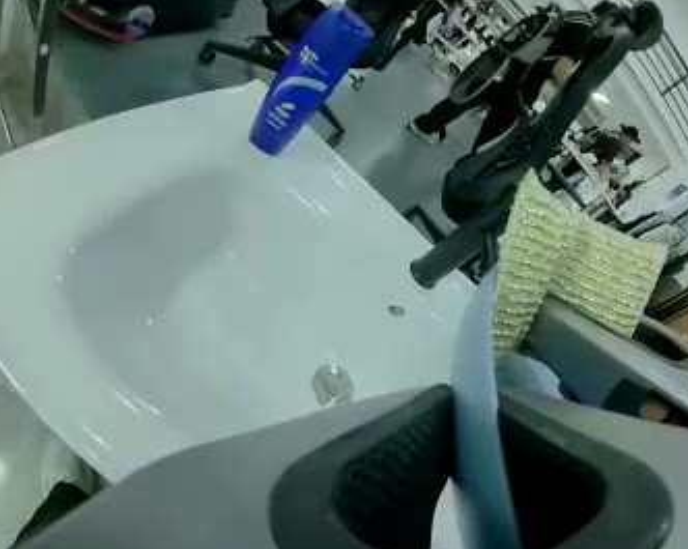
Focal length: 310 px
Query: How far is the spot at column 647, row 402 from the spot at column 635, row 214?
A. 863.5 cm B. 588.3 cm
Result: B
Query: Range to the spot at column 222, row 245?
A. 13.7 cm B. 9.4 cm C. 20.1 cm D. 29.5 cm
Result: D
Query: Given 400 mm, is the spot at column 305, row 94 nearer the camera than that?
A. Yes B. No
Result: A
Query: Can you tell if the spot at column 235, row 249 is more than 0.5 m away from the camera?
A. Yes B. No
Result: B
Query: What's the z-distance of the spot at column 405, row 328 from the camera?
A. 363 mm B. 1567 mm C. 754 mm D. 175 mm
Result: A
